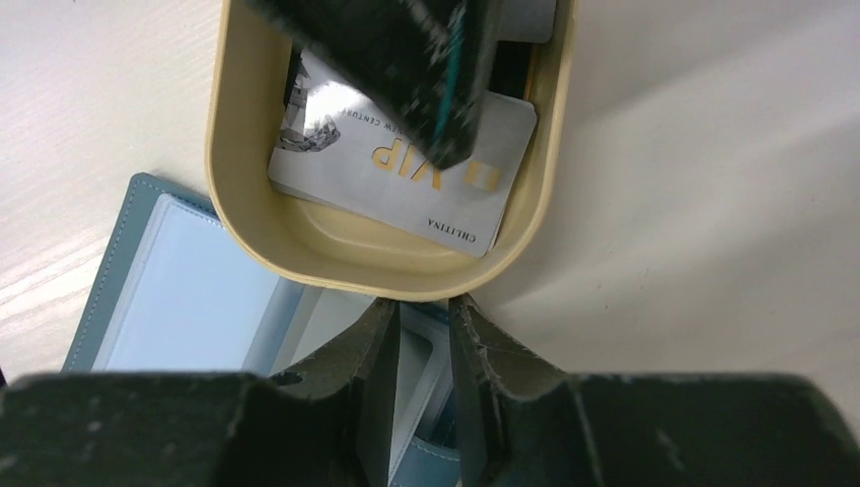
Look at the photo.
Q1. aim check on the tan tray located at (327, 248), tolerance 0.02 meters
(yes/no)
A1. no

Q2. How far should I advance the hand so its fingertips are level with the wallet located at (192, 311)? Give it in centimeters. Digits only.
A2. 0.6

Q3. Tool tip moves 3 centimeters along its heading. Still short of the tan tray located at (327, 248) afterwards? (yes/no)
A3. no

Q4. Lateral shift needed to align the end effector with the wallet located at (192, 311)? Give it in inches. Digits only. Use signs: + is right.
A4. -3.6

